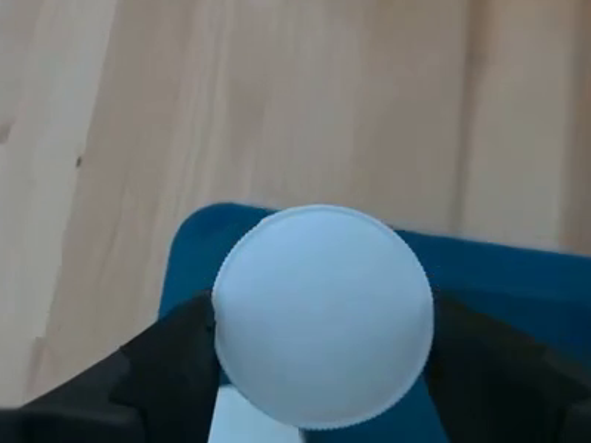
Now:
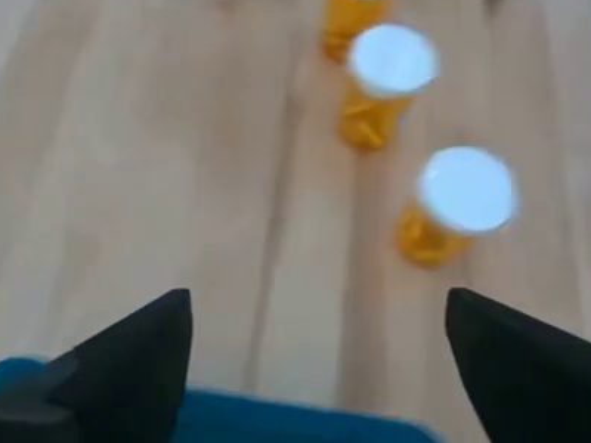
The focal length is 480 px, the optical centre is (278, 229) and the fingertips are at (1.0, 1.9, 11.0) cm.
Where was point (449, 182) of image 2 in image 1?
out of view
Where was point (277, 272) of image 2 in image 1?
[480, 109]
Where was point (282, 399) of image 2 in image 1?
[498, 241]
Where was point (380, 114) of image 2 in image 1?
out of view
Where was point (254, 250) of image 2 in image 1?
[450, 86]
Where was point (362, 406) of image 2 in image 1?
out of view
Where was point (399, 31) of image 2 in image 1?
out of view
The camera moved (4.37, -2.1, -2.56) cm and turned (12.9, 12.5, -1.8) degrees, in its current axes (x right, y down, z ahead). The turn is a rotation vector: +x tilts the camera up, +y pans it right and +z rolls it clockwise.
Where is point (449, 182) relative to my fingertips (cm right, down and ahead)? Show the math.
In image 1: out of view, so can't triangulate
Depth by eye ≈ 22.6 cm
Right of the camera = (x − centre x) × depth / focal length = (449 − 278) × 22.6 / 480 = 8.1 cm
Down from the camera = (y − centre y) × depth / focal length = (182 − 229) × 22.6 / 480 = -2.2 cm
Offset = (right, down, depth) − fingertips = (8.1, -2.2, 22.6) − (1.0, 1.9, 11.0) = (7.1, -4.1, 11.6) cm
Would the fingertips close on that exact spot? no
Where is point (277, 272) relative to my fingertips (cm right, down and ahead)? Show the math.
In image 1: (480, 109)
Lens distortion: small
Without the rotation = (480, 109) rotated by (-12.9, -12.5, 1.8) degrees = (363, 228)
Shift in x = 363 − 277 = 86 px
Pixels from centre = 363 − 278 = 85 px
Depth = (focal length × move right − pixels from centre × move ahead) / shift = (480 × 4.37 − 85 × (-2.56)) / 86 = (2097.6 − (-217.6)) / 86 = 2315.2 / 86 = 26.9 cm
Right of the camera = (x − centre x) × depth / focal length = (277 − 278) × 26.9 / 480 = -0.1 cm
Down from the camera = (y − centre y) × depth / focal length = (272 − 229) × 26.9 / 480 = 2.4 cm
Offset = (right, down, depth) − fingertips = (-0.1, 2.4, 26.9) − (1.0, 1.9, 11.0) = (-1.1, 0.5, 15.9) cm
Would the fingertips close on that exact spot? no
